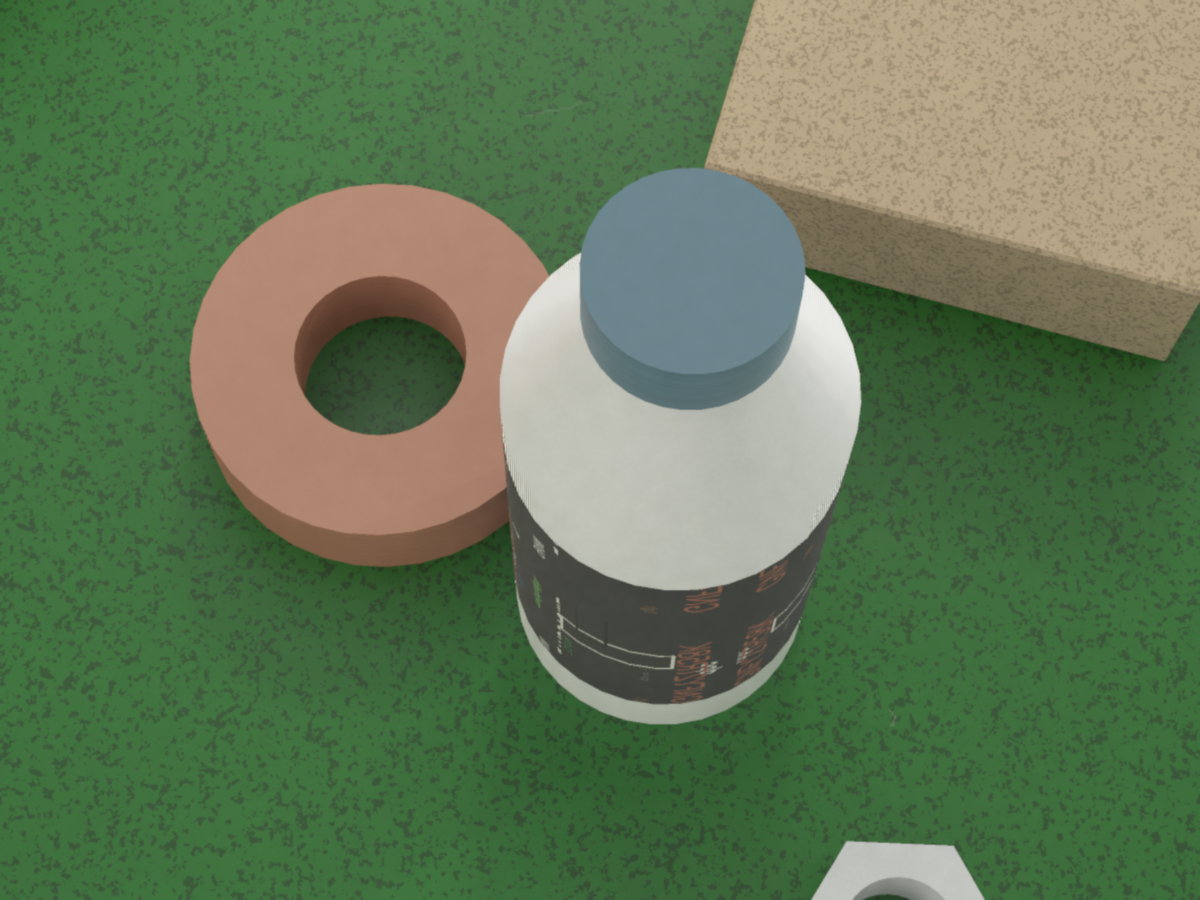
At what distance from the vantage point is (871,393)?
0.468 m

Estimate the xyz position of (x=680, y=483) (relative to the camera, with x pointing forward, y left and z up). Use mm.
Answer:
(341, -11, -5)

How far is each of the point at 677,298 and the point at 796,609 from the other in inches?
4.29

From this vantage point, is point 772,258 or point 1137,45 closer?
point 772,258

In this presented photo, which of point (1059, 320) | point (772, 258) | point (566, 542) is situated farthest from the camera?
point (1059, 320)

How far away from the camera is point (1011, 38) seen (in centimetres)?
45.8

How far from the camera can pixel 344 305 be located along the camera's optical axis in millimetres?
462

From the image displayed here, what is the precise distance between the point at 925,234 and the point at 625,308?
14.3cm

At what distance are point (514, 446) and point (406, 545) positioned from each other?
92mm

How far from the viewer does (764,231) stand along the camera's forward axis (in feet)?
1.060

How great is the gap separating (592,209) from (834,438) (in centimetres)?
14.0

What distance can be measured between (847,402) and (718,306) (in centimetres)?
4.4

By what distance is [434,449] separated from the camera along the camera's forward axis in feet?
1.452

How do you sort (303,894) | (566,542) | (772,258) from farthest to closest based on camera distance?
1. (303,894)
2. (566,542)
3. (772,258)

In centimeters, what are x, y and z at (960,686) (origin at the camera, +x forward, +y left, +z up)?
(44.7, -6.7, -4.4)

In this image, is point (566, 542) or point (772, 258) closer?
point (772, 258)

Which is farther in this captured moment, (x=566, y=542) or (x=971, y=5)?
(x=971, y=5)

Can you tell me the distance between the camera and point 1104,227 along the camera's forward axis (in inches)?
17.49

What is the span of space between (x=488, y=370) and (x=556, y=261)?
0.126 feet

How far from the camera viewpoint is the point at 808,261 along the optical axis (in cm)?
47.3

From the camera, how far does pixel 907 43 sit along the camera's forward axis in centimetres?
45.7

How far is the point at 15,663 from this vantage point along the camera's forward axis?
1.469 ft

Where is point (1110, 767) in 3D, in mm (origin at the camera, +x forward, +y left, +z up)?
(442, -93, -58)
